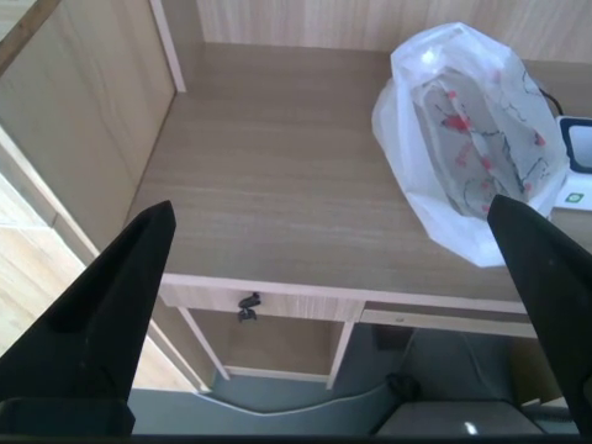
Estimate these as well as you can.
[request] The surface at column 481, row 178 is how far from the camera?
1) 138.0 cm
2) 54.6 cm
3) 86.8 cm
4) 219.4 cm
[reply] 2
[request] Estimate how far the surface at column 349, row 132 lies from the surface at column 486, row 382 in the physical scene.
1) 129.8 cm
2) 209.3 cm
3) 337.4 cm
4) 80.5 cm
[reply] 4
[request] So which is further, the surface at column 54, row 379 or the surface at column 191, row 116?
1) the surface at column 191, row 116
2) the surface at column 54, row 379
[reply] 1
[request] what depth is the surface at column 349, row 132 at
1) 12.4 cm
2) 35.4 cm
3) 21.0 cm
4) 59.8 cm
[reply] 4
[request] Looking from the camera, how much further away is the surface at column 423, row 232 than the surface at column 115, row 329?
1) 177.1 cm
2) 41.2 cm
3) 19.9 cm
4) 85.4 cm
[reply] 2
